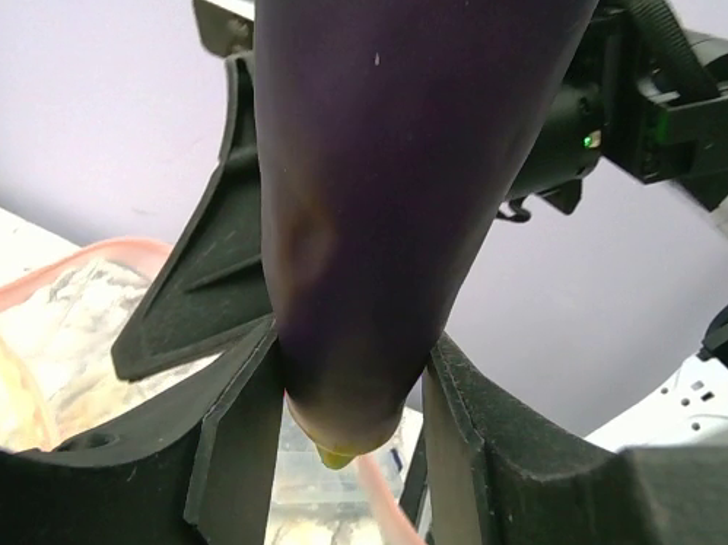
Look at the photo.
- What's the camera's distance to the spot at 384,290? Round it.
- 10 cm.
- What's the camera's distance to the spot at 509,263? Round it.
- 67 cm.
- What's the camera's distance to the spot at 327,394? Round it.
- 13 cm.
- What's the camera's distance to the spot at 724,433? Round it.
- 37 cm.
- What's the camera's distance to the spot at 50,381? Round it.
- 59 cm.
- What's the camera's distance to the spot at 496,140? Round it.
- 8 cm.
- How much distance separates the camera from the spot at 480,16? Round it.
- 7 cm.
